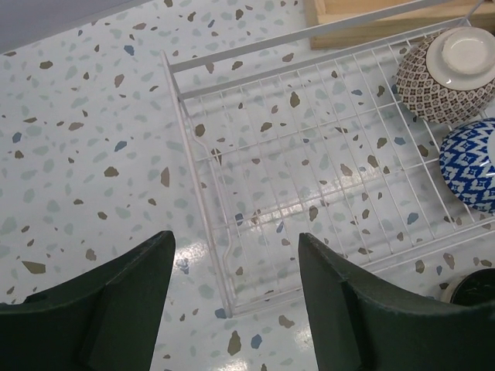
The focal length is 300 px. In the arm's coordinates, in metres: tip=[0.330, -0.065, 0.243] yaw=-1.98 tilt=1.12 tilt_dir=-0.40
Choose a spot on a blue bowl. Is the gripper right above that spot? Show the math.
Blue bowl: at (468, 147)
Where the gripper would land: (247, 258)
Error right in the picture ≈ 0.244 m
Error up in the picture ≈ 0.116 m
Picture right, in the arm's axes = (cos(yaw), sin(yaw)) = (cos(-1.98), sin(-1.98)) = (-0.398, -0.917)
Picture up, in the arm's axes = (-sin(yaw), cos(yaw)) = (0.917, -0.398)
Move = error right · picture right + error up · picture up = 0.244 · (-0.398, -0.917) + 0.116 · (0.917, -0.398) = (0.009, -0.270) m
Goal = tip + move = (0.330, -0.065) + (0.009, -0.270) = (0.339, -0.335) m
Distance to move = √(0.009² + (-0.270)²) = 0.270 m
Lined up (within 0.02 m)? 0.270 ≥ 0.02, so no
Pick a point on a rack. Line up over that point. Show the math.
Rack: at (292, 154)
Where the gripper would land: (247, 258)
Error right in the picture ≈ 0.060 m
Error up in the picture ≈ 0.137 m
Picture right, in the arm's axes = (cos(yaw), sin(yaw)) = (cos(-1.98), sin(-1.98)) = (-0.398, -0.917)
Picture up, in the arm's axes = (-sin(yaw), cos(yaw)) = (0.917, -0.398)
Move = error right · picture right + error up · picture up = 0.060 · (-0.398, -0.917) + 0.137 · (0.917, -0.398) = (0.102, -0.110) m
Goal = tip + move = (0.330, -0.065) + (0.102, -0.110) = (0.432, -0.175) m
Distance to move = √(0.102² + (-0.110)²) = 0.150 m
Lined up already (within 0.02 m)? 0.150 ≥ 0.02, so no
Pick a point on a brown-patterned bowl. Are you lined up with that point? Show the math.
Brown-patterned bowl: at (445, 75)
Where the gripper would land: (247, 258)
Error right in the picture ≈ 0.215 m
Error up in the picture ≈ 0.187 m
Picture right, in the arm's axes = (cos(yaw), sin(yaw)) = (cos(-1.98), sin(-1.98)) = (-0.398, -0.917)
Picture up, in the arm's axes = (-sin(yaw), cos(yaw)) = (0.917, -0.398)
Move = error right · picture right + error up · picture up = 0.215 · (-0.398, -0.917) + 0.187 · (0.917, -0.398) = (0.086, -0.272) m
Goal = tip + move = (0.330, -0.065) + (0.086, -0.272) = (0.416, -0.337) m
Distance to move = √(0.086² + (-0.272)²) = 0.285 m
Lined up (within 0.02 m)? 0.285 ≥ 0.02, so no
